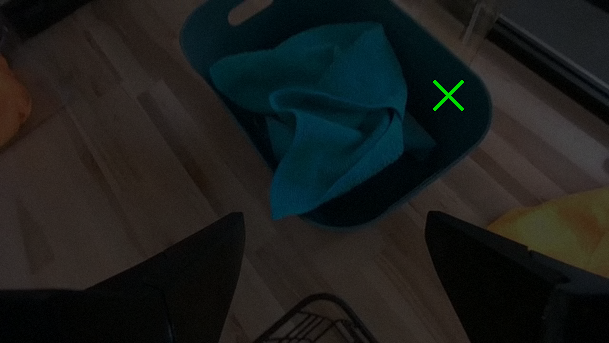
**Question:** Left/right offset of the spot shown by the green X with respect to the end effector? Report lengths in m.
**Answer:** right by 0.115 metres

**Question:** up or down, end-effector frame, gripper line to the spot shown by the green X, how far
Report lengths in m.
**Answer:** up by 0.021 metres

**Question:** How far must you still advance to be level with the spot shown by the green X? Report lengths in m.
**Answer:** 0.197 metres

